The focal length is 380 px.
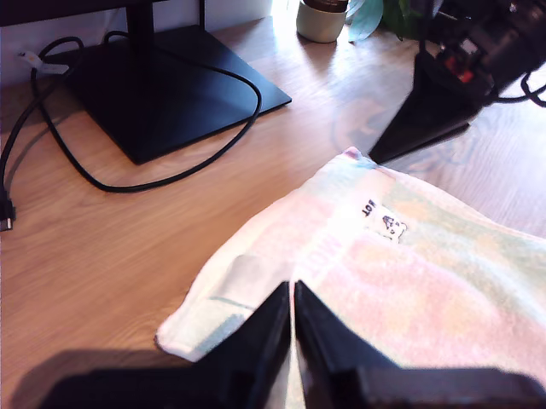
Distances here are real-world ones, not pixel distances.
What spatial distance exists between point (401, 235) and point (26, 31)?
37.3cm

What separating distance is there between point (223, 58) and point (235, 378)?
433mm

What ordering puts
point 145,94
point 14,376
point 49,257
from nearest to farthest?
point 14,376 → point 49,257 → point 145,94

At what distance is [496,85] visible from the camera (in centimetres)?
28.6

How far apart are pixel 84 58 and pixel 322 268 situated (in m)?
0.325

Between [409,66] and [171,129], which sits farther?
[409,66]

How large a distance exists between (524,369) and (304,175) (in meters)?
0.212

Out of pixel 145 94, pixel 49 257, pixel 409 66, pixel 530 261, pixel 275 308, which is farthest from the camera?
pixel 409 66

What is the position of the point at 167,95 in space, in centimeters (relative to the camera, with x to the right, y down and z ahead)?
(-10.8, -11.0, 37.6)

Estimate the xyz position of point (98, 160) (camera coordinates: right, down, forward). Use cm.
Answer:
(-14.7, -4.0, 31.5)

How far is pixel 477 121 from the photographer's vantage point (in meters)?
0.453

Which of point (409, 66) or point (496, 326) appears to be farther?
point (409, 66)

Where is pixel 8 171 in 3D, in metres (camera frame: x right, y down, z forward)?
(-0.205, -0.029, 0.294)

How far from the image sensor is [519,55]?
0.279m

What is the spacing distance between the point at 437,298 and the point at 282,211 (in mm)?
126

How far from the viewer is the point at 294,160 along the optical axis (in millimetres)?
355

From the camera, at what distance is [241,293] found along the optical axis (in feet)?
0.785

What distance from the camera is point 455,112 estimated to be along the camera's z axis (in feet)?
0.935

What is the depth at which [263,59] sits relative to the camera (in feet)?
1.555

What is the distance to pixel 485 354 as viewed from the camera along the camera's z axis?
253mm

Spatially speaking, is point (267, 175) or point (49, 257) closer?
point (49, 257)

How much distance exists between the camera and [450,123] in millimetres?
288

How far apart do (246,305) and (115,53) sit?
1.047 feet
